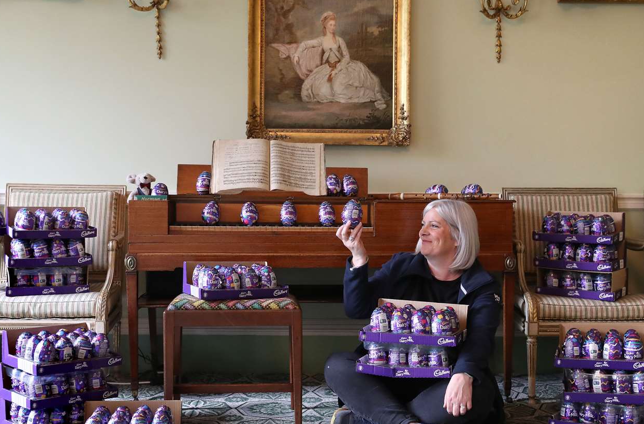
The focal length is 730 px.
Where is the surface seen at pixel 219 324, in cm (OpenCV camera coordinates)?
(-43, 48, 311)

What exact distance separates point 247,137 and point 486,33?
1537 millimetres

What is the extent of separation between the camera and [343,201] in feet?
12.2

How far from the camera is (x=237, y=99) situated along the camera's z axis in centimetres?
429

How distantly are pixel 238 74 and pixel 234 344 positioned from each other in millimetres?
1580

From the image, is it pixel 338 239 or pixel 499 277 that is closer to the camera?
pixel 338 239

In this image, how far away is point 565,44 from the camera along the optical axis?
4.33 meters

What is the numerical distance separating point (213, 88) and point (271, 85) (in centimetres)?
34

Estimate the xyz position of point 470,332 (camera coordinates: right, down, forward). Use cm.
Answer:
(63, 51, 311)

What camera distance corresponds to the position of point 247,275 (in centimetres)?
322

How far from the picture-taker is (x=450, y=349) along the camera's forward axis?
302 centimetres

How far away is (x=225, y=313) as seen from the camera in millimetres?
3097

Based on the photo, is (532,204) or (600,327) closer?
(600,327)

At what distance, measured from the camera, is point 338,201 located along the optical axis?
3.71 m

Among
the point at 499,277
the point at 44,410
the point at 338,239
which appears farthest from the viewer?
the point at 499,277

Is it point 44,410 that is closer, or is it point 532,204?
point 44,410

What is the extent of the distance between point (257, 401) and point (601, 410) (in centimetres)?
158

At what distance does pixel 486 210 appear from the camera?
11.9ft

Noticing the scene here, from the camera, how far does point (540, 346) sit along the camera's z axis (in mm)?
4332

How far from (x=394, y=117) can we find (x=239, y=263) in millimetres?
1435

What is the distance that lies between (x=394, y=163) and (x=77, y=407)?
2218 millimetres

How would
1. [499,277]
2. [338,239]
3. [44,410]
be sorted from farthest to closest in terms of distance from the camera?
[499,277] > [338,239] > [44,410]

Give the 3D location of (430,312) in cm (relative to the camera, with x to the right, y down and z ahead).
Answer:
(45, 41, 304)
